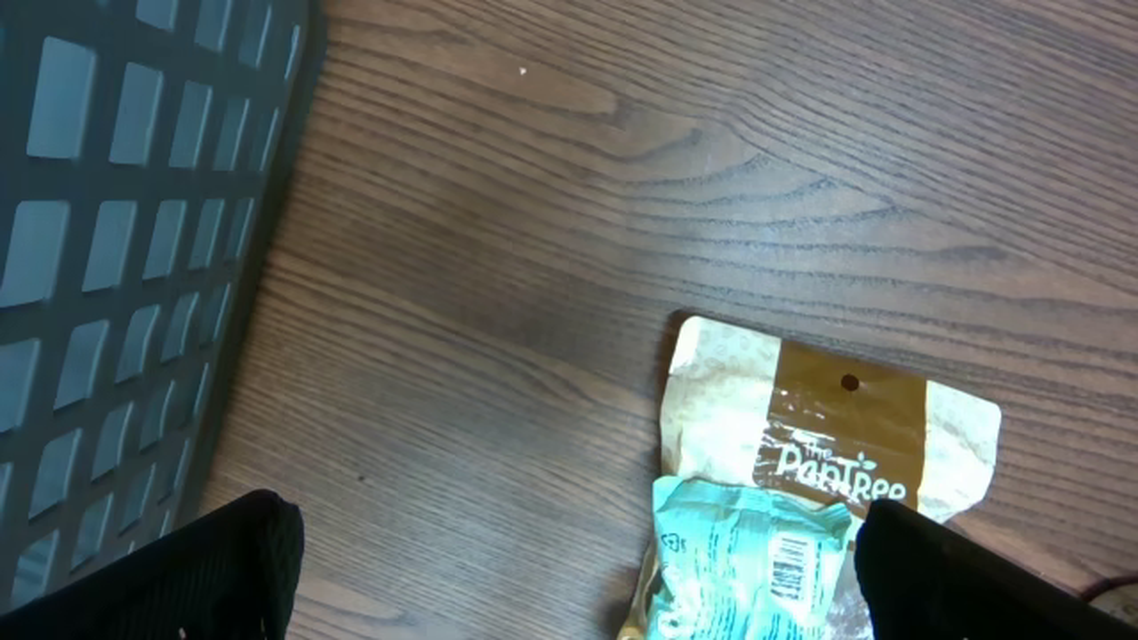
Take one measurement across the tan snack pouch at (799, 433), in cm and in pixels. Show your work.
True size ~ 14.8 cm
Edges: (665, 395), (985, 486)
Size in pixels = sqrt((985 - 665)**2 + (486 - 395)**2) = 333 px
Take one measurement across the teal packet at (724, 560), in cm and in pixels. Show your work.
True size ~ 7.4 cm
Edges: (659, 558), (840, 565)
Size in pixels = sqrt((840 - 659)**2 + (565 - 558)**2) = 181 px
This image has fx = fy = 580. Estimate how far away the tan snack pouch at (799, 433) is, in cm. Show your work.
Distance from the camera = focal length * true size / size in pixels = 580 * 14.8 / 333 = 25.8 cm
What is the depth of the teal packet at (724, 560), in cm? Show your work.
Distance from the camera = focal length * true size / size in pixels = 580 * 7.4 / 181 = 23.7 cm
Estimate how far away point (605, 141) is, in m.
0.261
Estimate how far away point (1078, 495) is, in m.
0.274
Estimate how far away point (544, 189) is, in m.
0.267
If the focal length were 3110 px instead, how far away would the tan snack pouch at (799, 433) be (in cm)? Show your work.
Distance from the camera = focal length * true size / size in pixels = 3110 * 14.8 / 333 = 138.2 cm
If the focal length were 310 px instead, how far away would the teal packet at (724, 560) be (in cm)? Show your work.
Distance from the camera = focal length * true size / size in pixels = 310 * 7.4 / 181 = 12.7 cm
